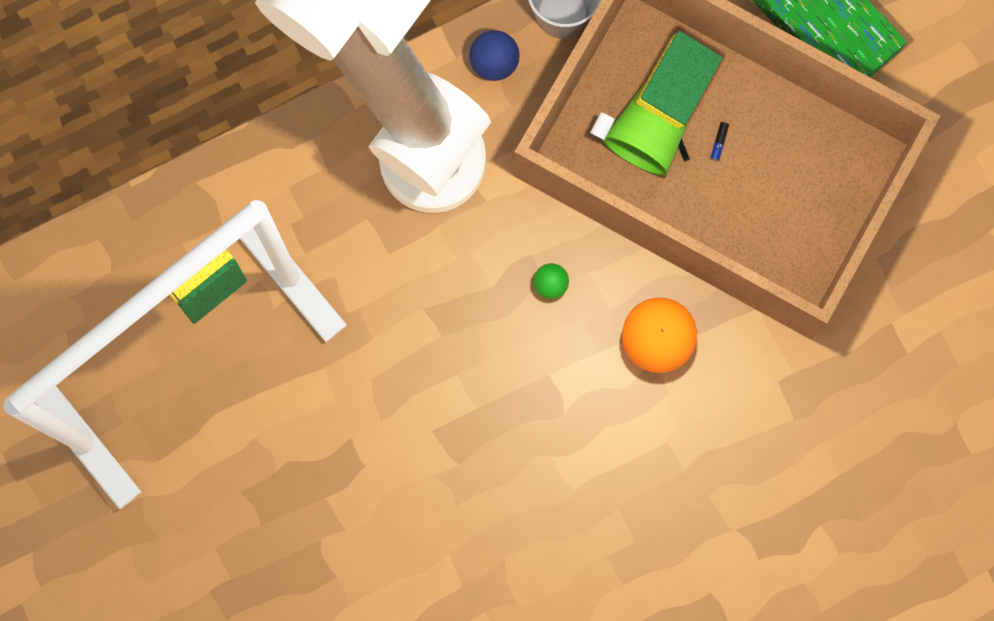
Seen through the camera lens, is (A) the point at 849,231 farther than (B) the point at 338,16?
Yes

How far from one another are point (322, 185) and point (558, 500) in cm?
44.2

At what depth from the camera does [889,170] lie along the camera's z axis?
2529mm

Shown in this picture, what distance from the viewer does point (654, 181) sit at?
2.53 m

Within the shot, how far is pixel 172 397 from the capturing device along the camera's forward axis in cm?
248.9

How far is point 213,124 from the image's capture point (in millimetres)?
3501

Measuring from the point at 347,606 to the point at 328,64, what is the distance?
4.205 feet

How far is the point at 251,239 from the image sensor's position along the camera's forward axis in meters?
2.50

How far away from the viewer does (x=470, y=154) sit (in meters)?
2.50

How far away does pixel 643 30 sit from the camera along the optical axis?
8.379 feet

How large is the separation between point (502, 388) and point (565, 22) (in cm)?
42.4

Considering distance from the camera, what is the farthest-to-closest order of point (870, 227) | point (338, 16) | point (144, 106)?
point (144, 106) > point (870, 227) > point (338, 16)

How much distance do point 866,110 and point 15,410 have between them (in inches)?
39.33

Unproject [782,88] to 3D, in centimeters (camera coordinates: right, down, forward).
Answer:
(32.3, -25.2, 254.4)

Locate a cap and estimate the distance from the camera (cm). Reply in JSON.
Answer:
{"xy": [602, 126], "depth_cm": 246.5}

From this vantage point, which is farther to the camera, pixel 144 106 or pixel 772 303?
pixel 144 106

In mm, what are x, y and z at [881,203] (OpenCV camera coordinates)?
(412, -114, 2404)

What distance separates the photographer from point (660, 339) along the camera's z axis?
2.42 metres
